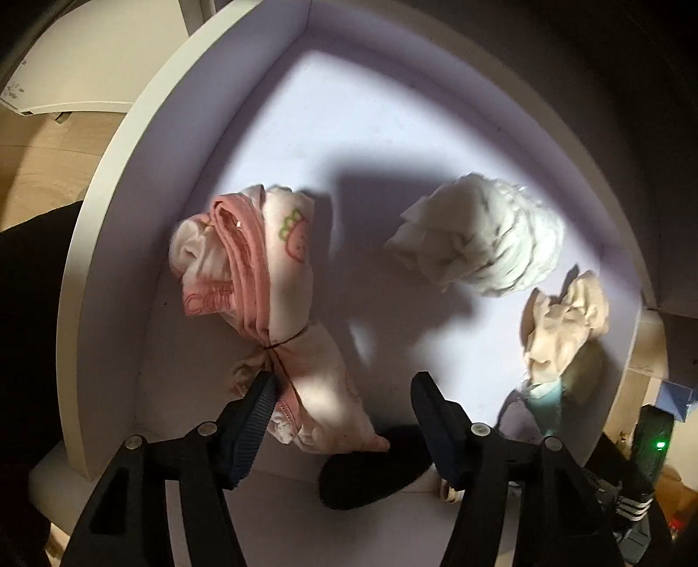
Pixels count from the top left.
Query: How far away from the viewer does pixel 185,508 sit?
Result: 1.6 in
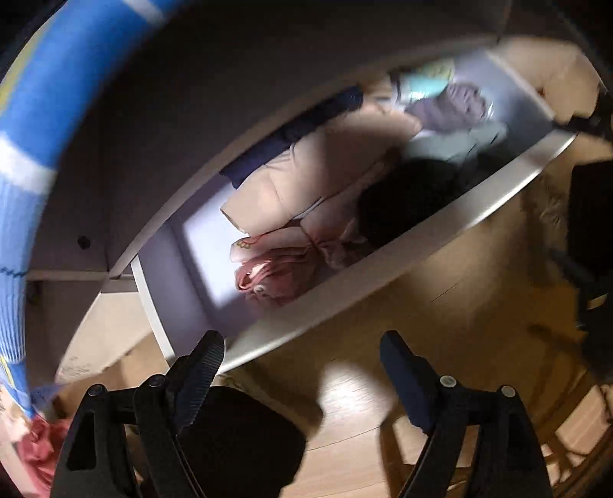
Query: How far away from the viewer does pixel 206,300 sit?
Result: 10.7 in
